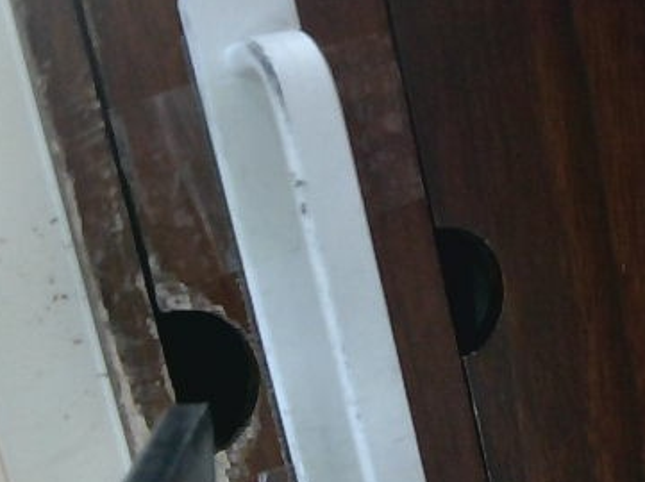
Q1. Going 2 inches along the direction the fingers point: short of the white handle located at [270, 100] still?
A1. no

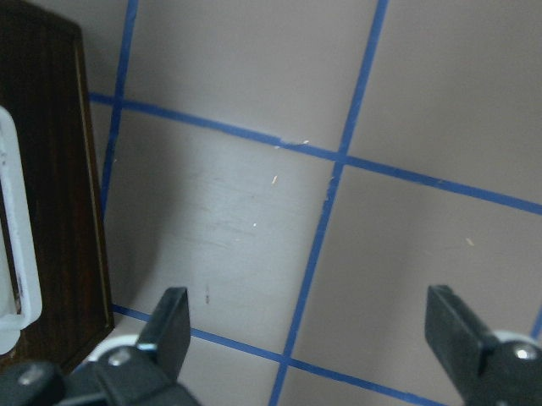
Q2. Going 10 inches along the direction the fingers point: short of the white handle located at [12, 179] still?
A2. no

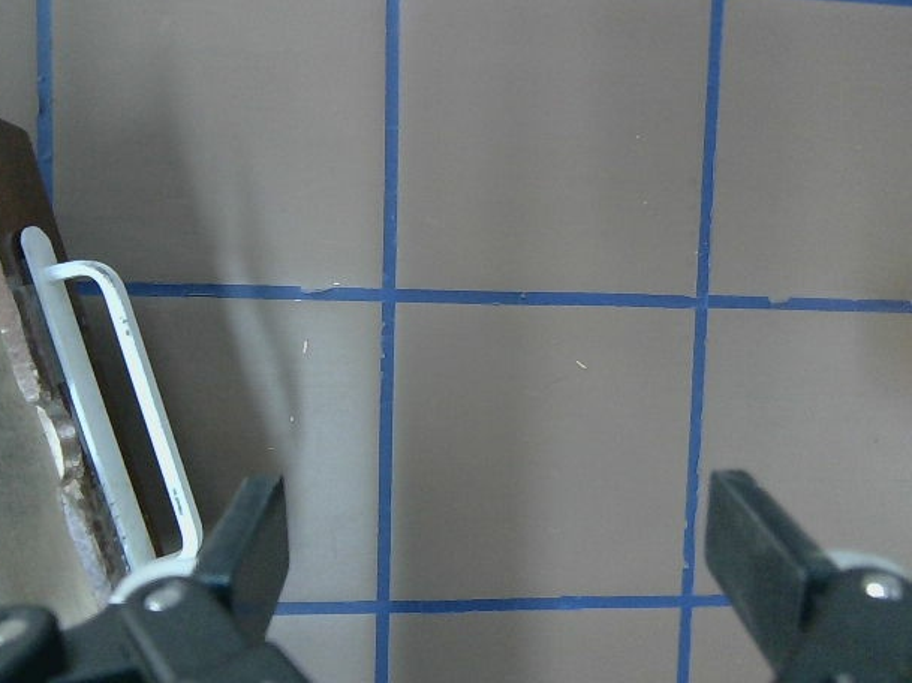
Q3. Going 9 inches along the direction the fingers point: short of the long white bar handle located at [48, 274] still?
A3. no

